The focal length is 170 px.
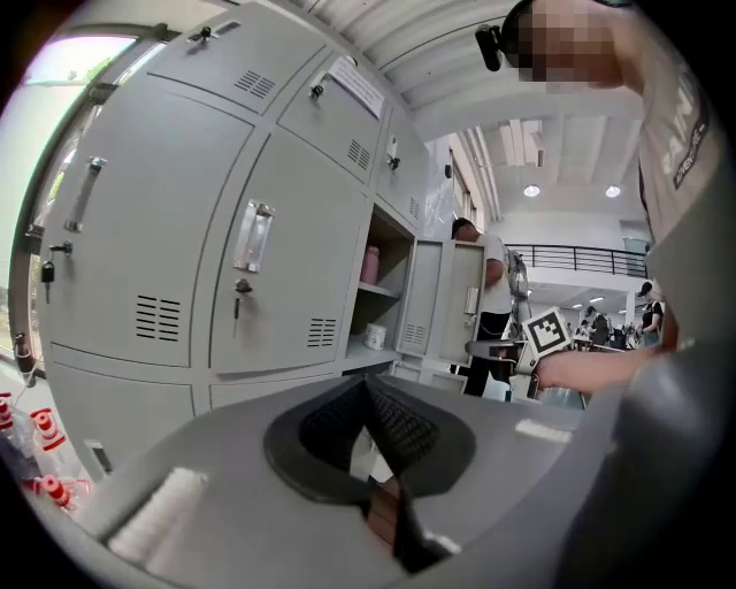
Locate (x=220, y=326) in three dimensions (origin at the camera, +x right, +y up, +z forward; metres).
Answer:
(-0.220, -0.050, 0.214)

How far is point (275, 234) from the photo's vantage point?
0.263 m

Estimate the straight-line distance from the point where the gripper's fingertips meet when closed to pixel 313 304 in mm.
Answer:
254

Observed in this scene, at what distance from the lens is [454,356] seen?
537 mm

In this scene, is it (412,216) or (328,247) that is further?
(412,216)

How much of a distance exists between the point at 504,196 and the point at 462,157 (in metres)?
2.855

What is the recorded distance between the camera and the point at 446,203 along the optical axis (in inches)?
37.56

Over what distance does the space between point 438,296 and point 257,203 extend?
56.2cm

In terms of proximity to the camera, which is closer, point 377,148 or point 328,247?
point 328,247

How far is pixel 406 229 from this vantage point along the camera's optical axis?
56.8 centimetres

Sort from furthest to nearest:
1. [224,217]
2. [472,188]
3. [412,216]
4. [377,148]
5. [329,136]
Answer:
1. [472,188]
2. [412,216]
3. [377,148]
4. [329,136]
5. [224,217]

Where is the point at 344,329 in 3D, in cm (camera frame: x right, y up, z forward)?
(-5.3, -8.7, 40.8)

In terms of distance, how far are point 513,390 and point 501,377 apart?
4.1 cm

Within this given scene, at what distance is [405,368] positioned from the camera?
59.4 centimetres

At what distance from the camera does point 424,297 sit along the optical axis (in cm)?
59.5

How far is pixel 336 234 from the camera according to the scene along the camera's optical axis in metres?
0.358

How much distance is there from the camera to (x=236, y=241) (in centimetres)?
21.6

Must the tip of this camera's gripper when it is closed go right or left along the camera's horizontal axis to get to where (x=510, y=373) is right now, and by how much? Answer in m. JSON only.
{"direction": "right", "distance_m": 0.261}

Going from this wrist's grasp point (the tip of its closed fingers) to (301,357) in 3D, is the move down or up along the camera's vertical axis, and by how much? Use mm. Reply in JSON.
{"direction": "down", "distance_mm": 75}

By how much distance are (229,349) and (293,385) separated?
157mm

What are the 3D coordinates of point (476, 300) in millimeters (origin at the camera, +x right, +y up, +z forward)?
(371, -26, 529)

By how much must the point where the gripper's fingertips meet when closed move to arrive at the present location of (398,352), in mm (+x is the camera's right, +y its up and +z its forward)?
(108, -164, 500)

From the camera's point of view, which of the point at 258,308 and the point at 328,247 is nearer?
the point at 258,308

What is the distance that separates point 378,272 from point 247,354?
0.571m

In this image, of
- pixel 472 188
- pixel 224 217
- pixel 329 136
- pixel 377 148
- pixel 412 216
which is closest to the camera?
pixel 224 217

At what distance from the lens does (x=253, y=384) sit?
26.0cm

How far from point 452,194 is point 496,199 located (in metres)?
6.069
